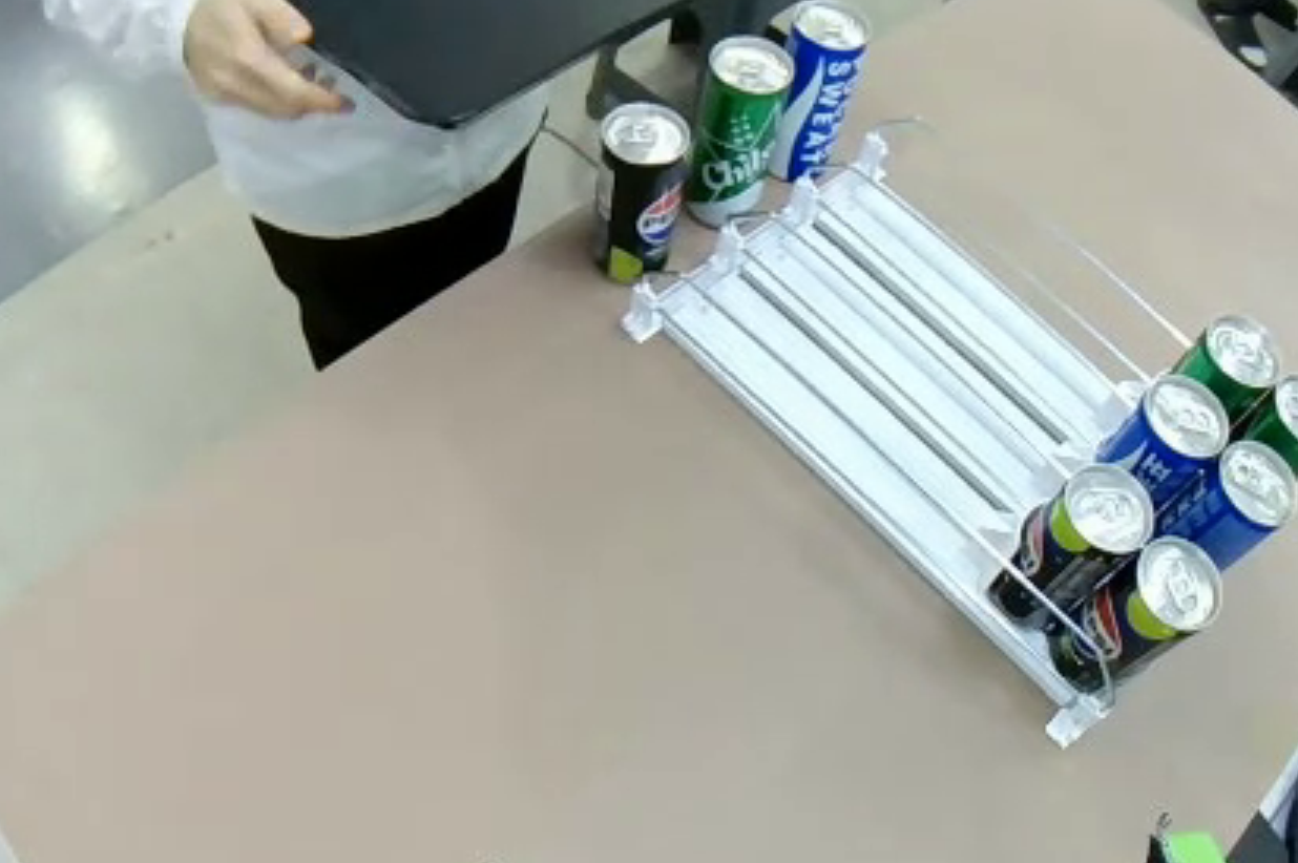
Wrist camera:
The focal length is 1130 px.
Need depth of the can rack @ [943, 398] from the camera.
About 73.1 cm.
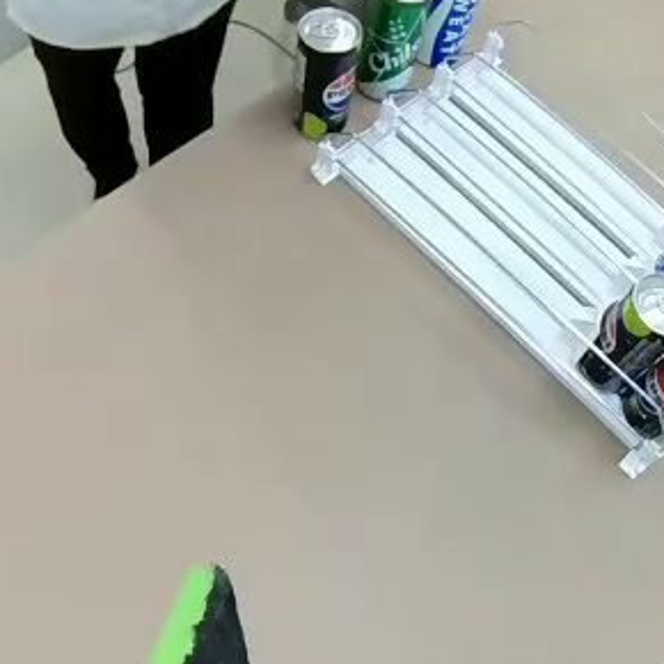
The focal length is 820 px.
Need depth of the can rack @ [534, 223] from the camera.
About 73.1 cm.
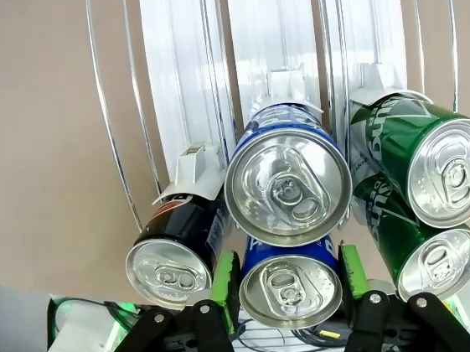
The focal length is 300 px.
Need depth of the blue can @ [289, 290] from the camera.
About 13.8 cm.
